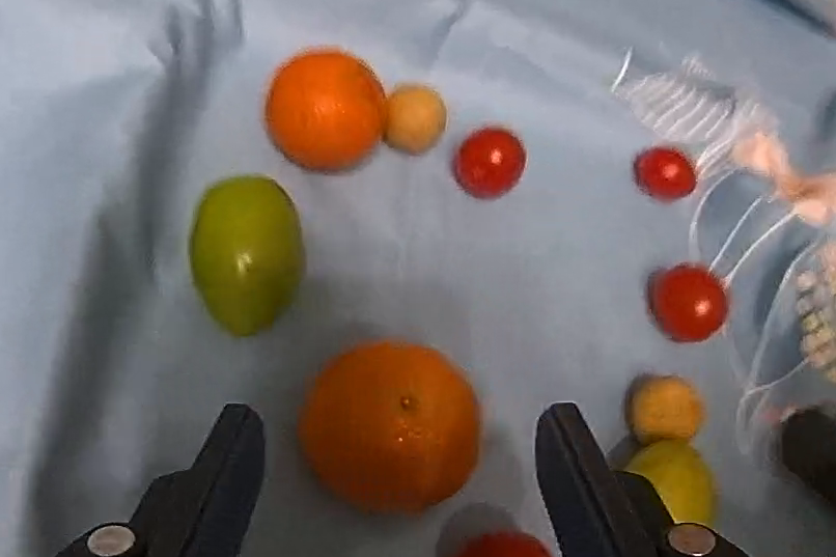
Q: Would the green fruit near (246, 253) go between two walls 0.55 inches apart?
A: nope
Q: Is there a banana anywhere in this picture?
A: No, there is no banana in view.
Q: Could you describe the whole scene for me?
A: Several round and oval items that look like fruit are scattered across a wrinkled cloth, in shades of orange, red, green and yellow. Two dark gripper fingers reach in from the bottom edge, and some blurry, pale, stringy material is visible on the right.
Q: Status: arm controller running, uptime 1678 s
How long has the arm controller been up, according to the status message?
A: The arm controller has been up for 1678 s.
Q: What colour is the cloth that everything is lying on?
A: The cloth is a pale greyish blue.
